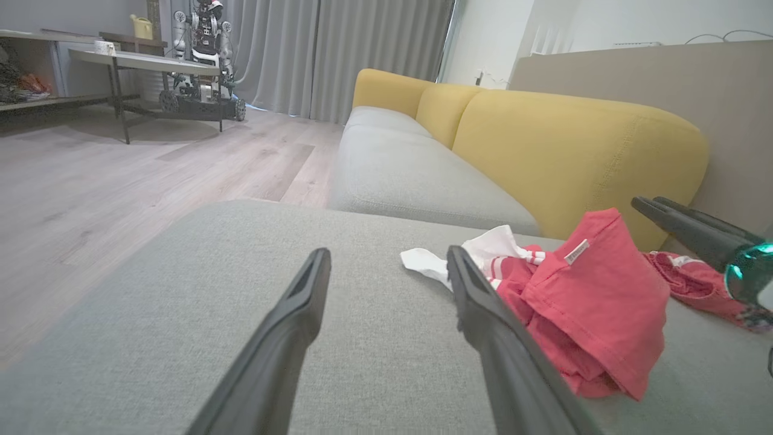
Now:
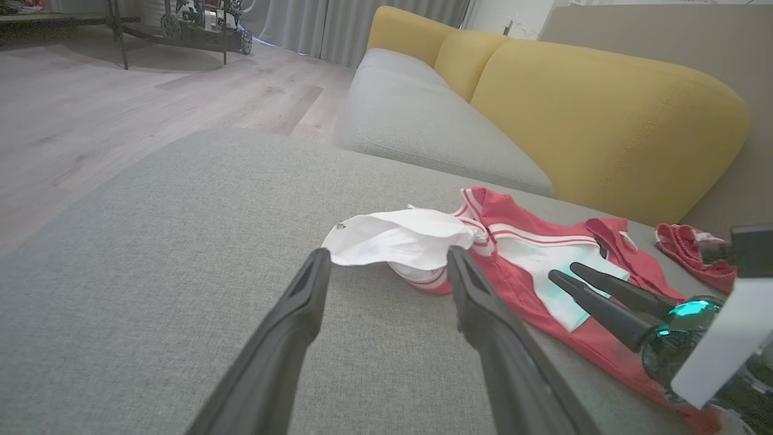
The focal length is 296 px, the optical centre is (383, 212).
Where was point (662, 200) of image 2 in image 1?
[642, 227]
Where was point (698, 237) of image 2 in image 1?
[675, 261]
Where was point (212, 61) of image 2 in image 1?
[208, 129]
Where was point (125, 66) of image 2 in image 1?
[127, 141]
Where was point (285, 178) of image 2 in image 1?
[285, 247]
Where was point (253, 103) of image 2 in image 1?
[249, 166]
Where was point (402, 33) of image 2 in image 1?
[384, 90]
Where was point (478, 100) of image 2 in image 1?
[459, 147]
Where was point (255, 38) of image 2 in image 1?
[248, 105]
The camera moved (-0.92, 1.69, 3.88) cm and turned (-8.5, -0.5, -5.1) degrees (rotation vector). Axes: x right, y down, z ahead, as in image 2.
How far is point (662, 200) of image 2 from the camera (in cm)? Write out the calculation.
Match in image 1: (642, 227)
Lens distortion: too large to triangulate
Depth by eye ≈ 67.1 cm
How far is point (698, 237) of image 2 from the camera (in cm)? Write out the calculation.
Match in image 1: (675, 261)
Lens distortion: too large to triangulate
Depth by eye ≈ 42.9 cm
